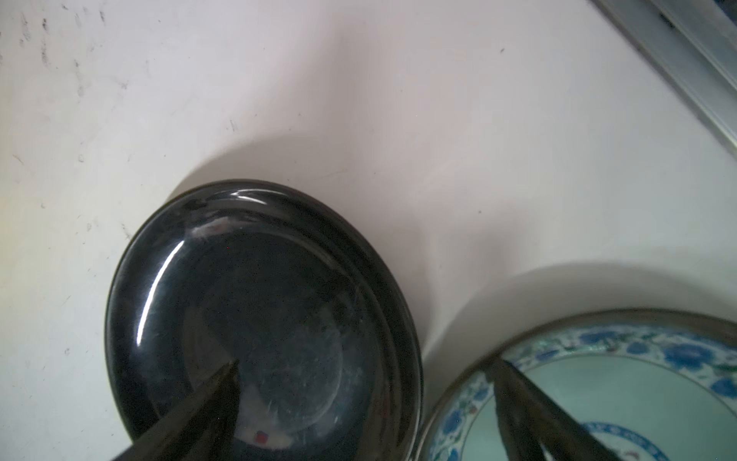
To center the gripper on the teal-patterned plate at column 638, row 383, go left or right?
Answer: right
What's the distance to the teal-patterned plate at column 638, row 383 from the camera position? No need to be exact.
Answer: about 9 cm
